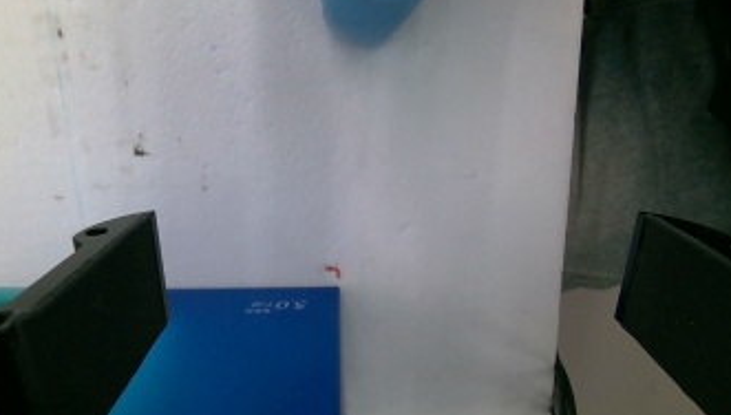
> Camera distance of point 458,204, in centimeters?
Roughly 29.4 cm.
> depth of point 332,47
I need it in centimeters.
Point 332,47 sits about 27.1 cm away.
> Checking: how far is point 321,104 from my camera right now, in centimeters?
27.7 cm.
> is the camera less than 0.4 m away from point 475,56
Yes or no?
Yes.
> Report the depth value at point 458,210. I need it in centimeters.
Depth: 29.4 cm.
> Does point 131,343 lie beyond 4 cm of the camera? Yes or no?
Yes.
